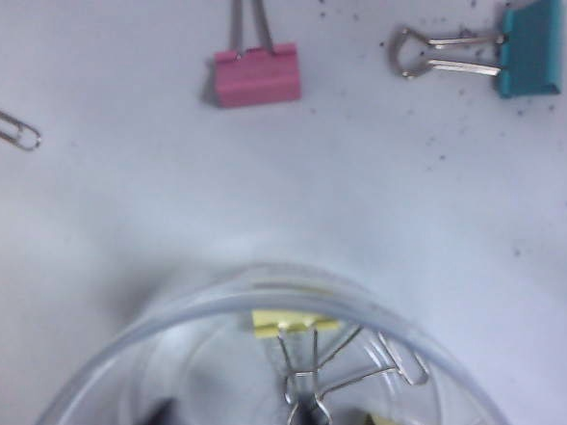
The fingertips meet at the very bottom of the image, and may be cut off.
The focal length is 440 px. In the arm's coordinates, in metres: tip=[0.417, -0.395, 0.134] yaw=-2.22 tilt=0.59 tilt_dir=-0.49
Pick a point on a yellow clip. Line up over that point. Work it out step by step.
Yellow clip: pixel (294, 325)
Going straight down, the gripper lands at: (263, 364)
Error right in the image: about 0.010 m
Error up in the image: about 0.012 m
Image right, in the arm's axes = (cos(yaw), sin(yaw)) = (cos(-2.22), sin(-2.22)) = (-0.605, -0.797)
Image up, in the arm's axes = (-sin(yaw), cos(yaw)) = (0.797, -0.605)
Move = error right * image right + error up * image up = 0.010 * (-0.605, -0.797) + 0.012 * (0.797, -0.605) = (0.004, -0.015) m
New position = tip + move = (0.417, -0.395) + (0.004, -0.015) = (0.421, -0.410) m
Length of the move = sqrt(0.004^2 + (-0.015)^2) = 0.016 m
Lined up before the move (within 0.02 m)? 0.016 < 0.02, so yes
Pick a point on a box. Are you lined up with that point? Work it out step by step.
Box: pixel (205, 319)
Going straight down, the gripper lands at: (263, 364)
Error right in the image: about -0.018 m
Error up in the image: about 0.012 m
Image right, in the arm's axes = (cos(yaw), sin(yaw)) = (cos(-2.22), sin(-2.22)) = (-0.605, -0.797)
Image up, in the arm's axes = (-sin(yaw), cos(yaw)) = (0.797, -0.605)
Move = error right * image right + error up * image up = -0.018 * (-0.605, -0.797) + 0.012 * (0.797, -0.605) = (0.020, 0.007) m
New position = tip + move = (0.417, -0.395) + (0.020, 0.007) = (0.437, -0.388) m
Length of the move = sqrt(0.020^2 + 0.007^2) = 0.021 m
Lined up (within 0.02 m)? 0.021 >= 0.02, so no
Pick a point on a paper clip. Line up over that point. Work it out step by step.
Paper clip: pixel (4, 125)
Going straight down, the gripper lands at: (263, 364)
Error right in the image: about -0.086 m
Error up in the image: about 0.074 m
Image right, in the arm's axes = (cos(yaw), sin(yaw)) = (cos(-2.22), sin(-2.22)) = (-0.605, -0.797)
Image up, in the arm's axes = (-sin(yaw), cos(yaw)) = (0.797, -0.605)
Move = error right * image right + error up * image up = -0.086 * (-0.605, -0.797) + 0.074 * (0.797, -0.605) = (0.111, 0.024) m
New position = tip + move = (0.417, -0.395) + (0.111, 0.024) = (0.528, -0.371) m
Length of the move = sqrt(0.111^2 + 0.024^2) = 0.114 m
Lined up before the move (within 0.02 m)? 0.114 >= 0.02, so no
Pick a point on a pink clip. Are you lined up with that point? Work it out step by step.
Pink clip: pixel (256, 78)
Going straight down, the gripper lands at: (263, 364)
Error right in the image: about -0.003 m
Error up in the image: about 0.085 m
Image right, in the arm's axes = (cos(yaw), sin(yaw)) = (cos(-2.22), sin(-2.22)) = (-0.605, -0.797)
Image up, in the arm's axes = (-sin(yaw), cos(yaw)) = (0.797, -0.605)
Move = error right * image right + error up * image up = -0.003 * (-0.605, -0.797) + 0.085 * (0.797, -0.605) = (0.070, -0.049) m
New position = tip + move = (0.417, -0.395) + (0.070, -0.049) = (0.487, -0.444) m
Length of the move = sqrt(0.070^2 + (-0.049)^2) = 0.085 m
Lined up (within 0.02 m)? 0.085 >= 0.02, so no
